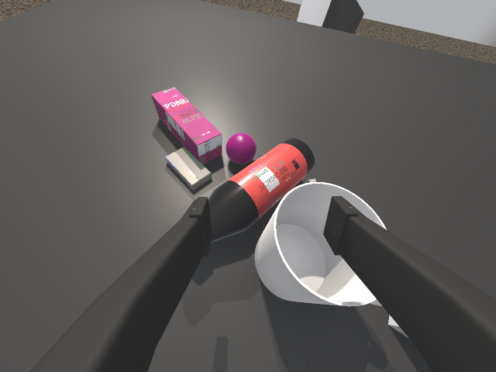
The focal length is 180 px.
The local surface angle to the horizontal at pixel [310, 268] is 0 degrees.
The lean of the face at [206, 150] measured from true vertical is 0 degrees.
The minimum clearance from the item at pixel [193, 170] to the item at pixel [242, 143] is 3.1cm.
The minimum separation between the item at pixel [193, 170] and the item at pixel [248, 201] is 3.2cm.
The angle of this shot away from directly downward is 32 degrees.
